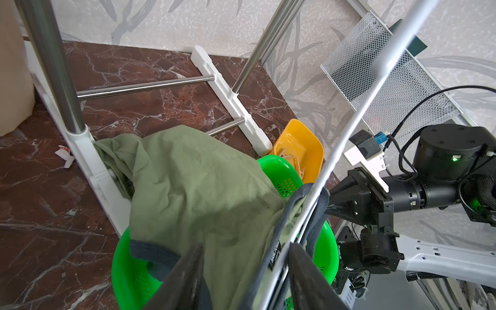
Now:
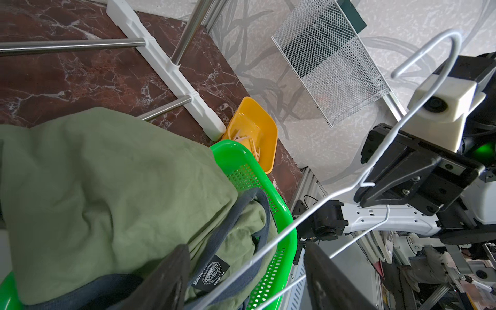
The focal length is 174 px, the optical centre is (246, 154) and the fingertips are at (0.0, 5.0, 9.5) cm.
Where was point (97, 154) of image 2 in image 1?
[179, 156]
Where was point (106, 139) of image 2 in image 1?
[185, 146]
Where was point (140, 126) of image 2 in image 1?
[207, 139]
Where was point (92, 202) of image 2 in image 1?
[174, 187]
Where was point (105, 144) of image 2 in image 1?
[185, 149]
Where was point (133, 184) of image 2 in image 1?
[200, 179]
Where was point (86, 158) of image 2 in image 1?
[173, 158]
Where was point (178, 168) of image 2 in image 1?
[231, 172]
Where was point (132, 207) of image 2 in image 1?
[198, 194]
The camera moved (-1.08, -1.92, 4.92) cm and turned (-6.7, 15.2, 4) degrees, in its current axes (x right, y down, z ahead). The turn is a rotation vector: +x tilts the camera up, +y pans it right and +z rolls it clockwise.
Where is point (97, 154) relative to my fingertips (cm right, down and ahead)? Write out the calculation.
Same point in image 1: (179, 156)
Lens distortion: small
With the camera's turn undone = (179, 156) rotated by (6.7, -15.2, -4) degrees = (118, 141)
Disparity in x = 118 - 97 = 21 px
Pixels from centre = 118 - 246 = -128 px
Depth = (focal length · move right - pixels from centre · move ahead) / disparity = (174 · (-1.08) - (-128) · 4.92) / 21 = (-187.92 - (-629.76)) / 21 = 441.84 / 21 = 21.0 cm
Right of the camera = (x - centre x) · depth / focal length = (97 - 246) · 21.0 / 174 = -18.0 cm
Down from the camera = (y - centre y) · depth / focal length = (154 - 154) · 21.0 / 174 = 0.0 cm
Offset = (right, down, depth) - fingertips = (-18.0, 0.0, 21.0) - (0.0, 5.0, 9.5) = (-18.0, -5.0, 11.5) cm
Would the fingertips close on that exact spot? no
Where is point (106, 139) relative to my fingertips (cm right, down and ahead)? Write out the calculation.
Same point in image 1: (185, 146)
Lens distortion: small
With the camera's turn undone = (185, 146) rotated by (6.7, -15.2, -4) degrees = (124, 129)
Disparity in x = 124 - 106 = 18 px
Pixels from centre = 124 - 246 = -122 px
Depth = (focal length · move right - pixels from centre · move ahead) / disparity = (174 · (-1.08) - (-122) · 4.92) / 18 = (-187.92 - (-600.24)) / 18 = 412.32 / 18 = 22.9 cm
Right of the camera ≈ -18.6 cm
Down from the camera ≈ -1.9 cm
Offset = (right, down, depth) - fingertips = (-18.6, -1.9, 22.9) - (0.0, 5.0, 9.5) = (-18.6, -6.9, 13.4) cm
Would the fingertips close on that exact spot? no
